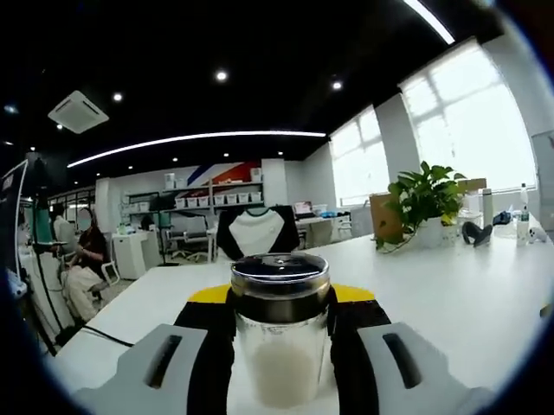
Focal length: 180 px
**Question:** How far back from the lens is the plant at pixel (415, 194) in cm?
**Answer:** Its depth is about 60.4 cm.

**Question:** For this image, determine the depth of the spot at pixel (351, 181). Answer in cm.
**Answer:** It's roughly 360.9 cm from the lens.

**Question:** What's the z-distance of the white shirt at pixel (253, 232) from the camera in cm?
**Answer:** About 101.6 cm from the camera.

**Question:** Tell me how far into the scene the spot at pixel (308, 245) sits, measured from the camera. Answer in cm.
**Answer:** I'd say 364.6 cm.

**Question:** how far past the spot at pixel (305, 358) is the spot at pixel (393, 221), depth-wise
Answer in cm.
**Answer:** It's 70.8 cm deeper.

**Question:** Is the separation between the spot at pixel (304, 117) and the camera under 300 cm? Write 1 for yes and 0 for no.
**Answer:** 0

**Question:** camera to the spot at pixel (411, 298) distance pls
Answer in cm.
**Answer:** 28.9 cm, roughly.

